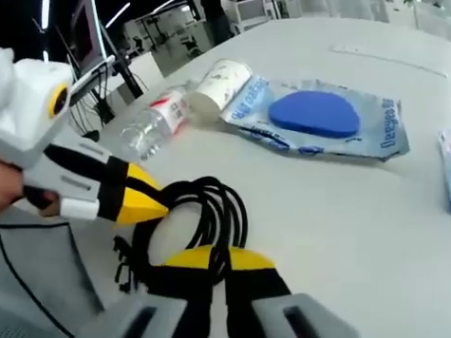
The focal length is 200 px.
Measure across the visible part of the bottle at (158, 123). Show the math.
Actual span ≈ 5.4 cm
Edge pixels: (145, 109), (171, 136)
Apparent span = √((171 − 145)² + (136 − 109)²) = 37 px
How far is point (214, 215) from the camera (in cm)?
16.2
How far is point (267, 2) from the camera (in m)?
2.292
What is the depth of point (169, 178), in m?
0.228
